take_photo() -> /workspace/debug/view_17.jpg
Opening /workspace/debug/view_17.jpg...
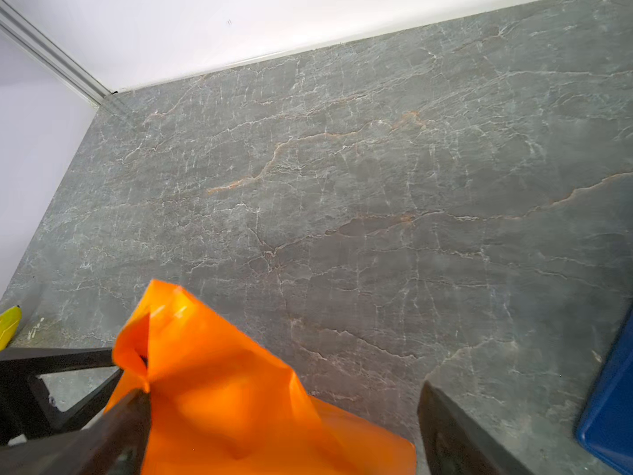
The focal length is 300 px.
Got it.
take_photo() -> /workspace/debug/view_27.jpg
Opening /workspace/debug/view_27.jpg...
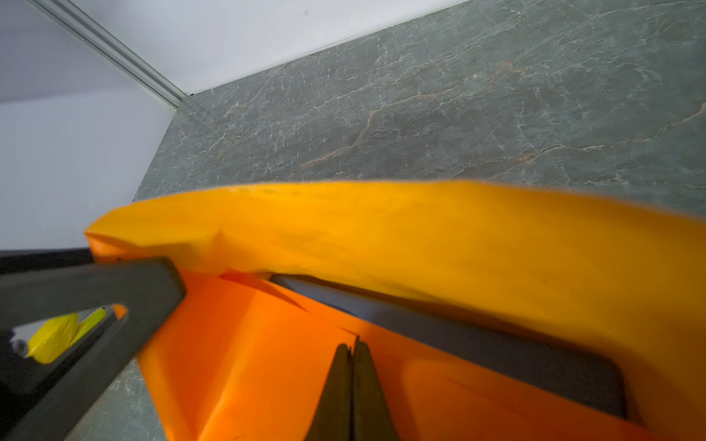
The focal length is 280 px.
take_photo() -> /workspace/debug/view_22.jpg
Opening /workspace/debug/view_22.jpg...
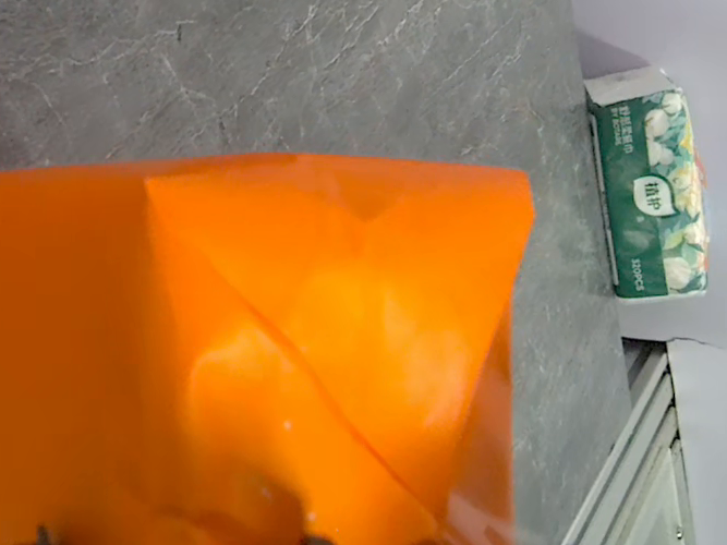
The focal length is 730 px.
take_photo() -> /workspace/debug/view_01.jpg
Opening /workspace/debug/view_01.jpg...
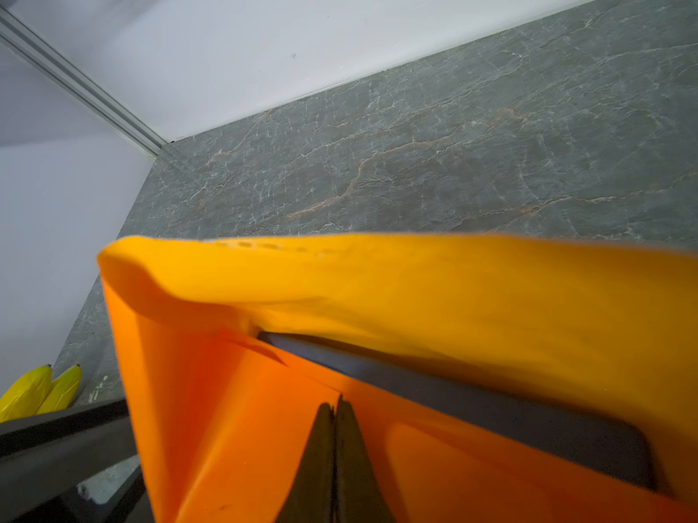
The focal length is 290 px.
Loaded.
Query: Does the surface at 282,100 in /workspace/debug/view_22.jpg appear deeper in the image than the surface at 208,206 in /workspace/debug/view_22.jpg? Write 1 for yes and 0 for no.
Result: 1
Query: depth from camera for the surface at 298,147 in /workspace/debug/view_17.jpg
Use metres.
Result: approximately 0.330 meters
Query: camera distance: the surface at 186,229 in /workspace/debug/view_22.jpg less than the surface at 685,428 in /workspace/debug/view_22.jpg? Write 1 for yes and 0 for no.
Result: 1
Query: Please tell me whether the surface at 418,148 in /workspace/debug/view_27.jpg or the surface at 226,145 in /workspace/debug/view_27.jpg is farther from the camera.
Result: the surface at 226,145 in /workspace/debug/view_27.jpg
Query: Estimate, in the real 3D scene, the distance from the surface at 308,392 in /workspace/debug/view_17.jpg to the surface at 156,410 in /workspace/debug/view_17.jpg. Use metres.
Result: approximately 0.159 meters
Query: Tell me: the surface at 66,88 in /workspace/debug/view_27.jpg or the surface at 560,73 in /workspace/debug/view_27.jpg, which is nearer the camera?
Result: the surface at 560,73 in /workspace/debug/view_27.jpg
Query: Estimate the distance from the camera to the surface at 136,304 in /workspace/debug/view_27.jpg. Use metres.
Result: approximately 0.086 meters
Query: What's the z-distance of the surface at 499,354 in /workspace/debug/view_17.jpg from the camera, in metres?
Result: approximately 0.205 meters
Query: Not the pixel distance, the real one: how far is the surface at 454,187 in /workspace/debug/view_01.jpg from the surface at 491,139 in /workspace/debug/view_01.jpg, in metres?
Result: approximately 0.053 meters
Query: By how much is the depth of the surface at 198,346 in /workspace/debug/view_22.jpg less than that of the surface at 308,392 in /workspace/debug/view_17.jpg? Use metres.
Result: 0.153 meters
